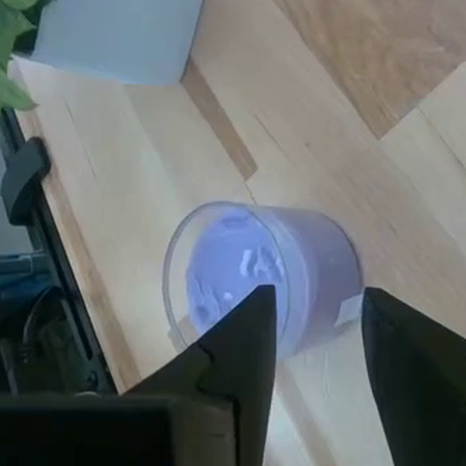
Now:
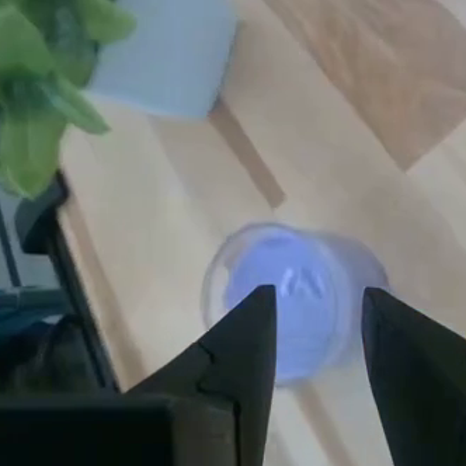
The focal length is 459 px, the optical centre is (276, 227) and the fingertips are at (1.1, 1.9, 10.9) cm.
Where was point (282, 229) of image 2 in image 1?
[240, 207]
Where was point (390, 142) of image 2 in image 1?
[365, 107]
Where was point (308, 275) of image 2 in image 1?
[268, 256]
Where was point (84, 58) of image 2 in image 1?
[10, 23]
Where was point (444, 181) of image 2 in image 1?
[420, 150]
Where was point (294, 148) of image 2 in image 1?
[266, 115]
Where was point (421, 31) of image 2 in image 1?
out of view
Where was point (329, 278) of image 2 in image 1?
[289, 259]
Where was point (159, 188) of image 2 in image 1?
[135, 161]
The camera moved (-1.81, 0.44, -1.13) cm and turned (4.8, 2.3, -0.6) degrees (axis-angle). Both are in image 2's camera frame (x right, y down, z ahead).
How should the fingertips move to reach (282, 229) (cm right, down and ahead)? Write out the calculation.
In image 1: (240, 207)
Lens distortion: small
With the camera's turn undone = (240, 207) rotated by (-4.8, -2.3, 0.6) degrees = (221, 245)
Disparity in x = 221 - 282 = -61 px
Pixels from centre = 221 - 276 = -55 px
Depth = (focal length · move right - pixels from centre · move ahead) / disparity = (459 · (-1.81) - (-55) · (-1.13)) / (-61) = (-830.79 - 62.15) / (-61) = -892.94 / (-61) = 14.6 cm
Right of the camera = (x - centre x) · depth / focal length = (282 - 276) · 14.6 / 459 = 0.2 cm
Down from the camera = (y - centre y) · depth / focal length = (229 - 227) · 14.6 / 459 = 0.1 cm
Offset = (right, down, depth) - fingertips = (0.2, 0.1, 14.6) - (1.1, 1.9, 10.9) = (-0.9, -1.8, 3.7) cm
Between the fingers? no
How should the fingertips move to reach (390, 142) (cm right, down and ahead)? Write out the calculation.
In image 1: (365, 107)
Lens distortion: small
With the camera's turn undone = (365, 107) rotated by (-4.8, -2.3, 0.6) degrees = (346, 149)
Disparity in x = 346 - 390 = -44 px
Pixels from centre = 346 - 276 = 70 px
Depth = (focal length · move right - pixels from centre · move ahead) / disparity = (459 · (-1.81) - 70 · (-1.13)) / (-44) = (-830.79 - (-79.1)) / (-44) = -751.69 / (-44) = 17.1 cm
Right of the camera = (x - centre x) · depth / focal length = (390 - 276) · 17.1 / 459 = 4.2 cm
Down from the camera = (y - centre y) · depth / focal length = (142 - 227) · 17.1 / 459 = -3.2 cm
Offset = (right, down, depth) - fingertips = (4.2, -3.2, 17.1) - (1.1, 1.9, 10.9) = (3.1, -5.1, 6.2) cm
Between the fingers? no
